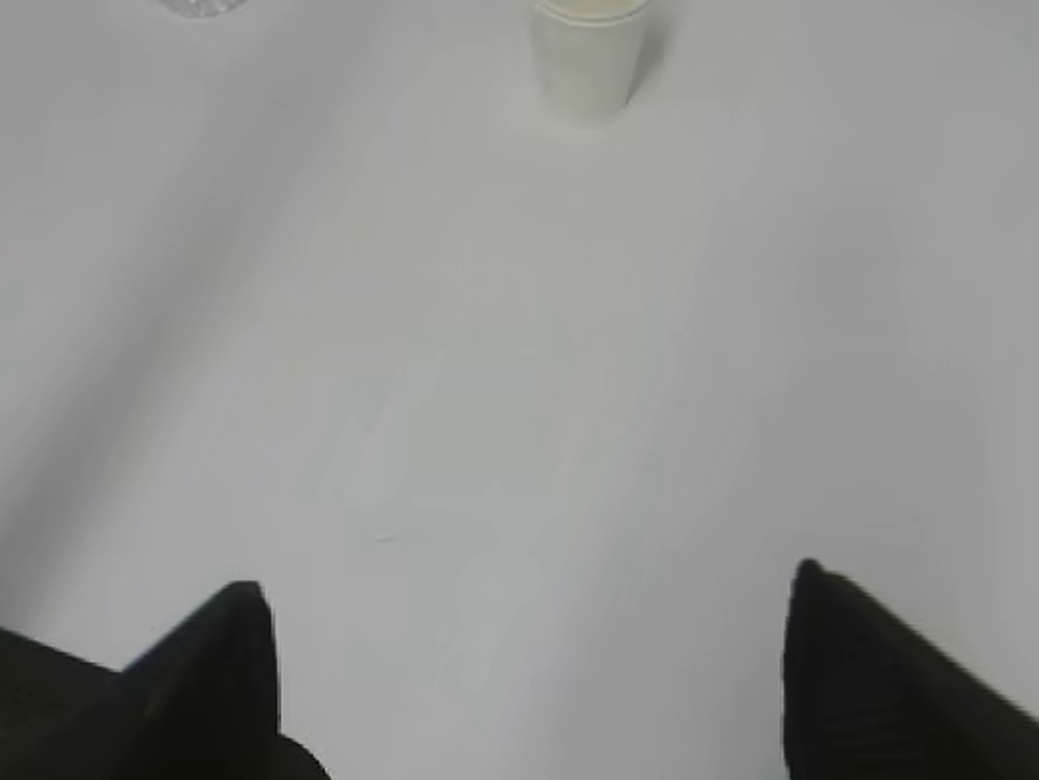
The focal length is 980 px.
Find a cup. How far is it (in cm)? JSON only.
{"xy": [589, 46], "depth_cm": 53.0}
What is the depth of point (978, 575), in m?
0.462
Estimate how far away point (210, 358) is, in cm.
51.6
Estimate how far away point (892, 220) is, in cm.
55.5
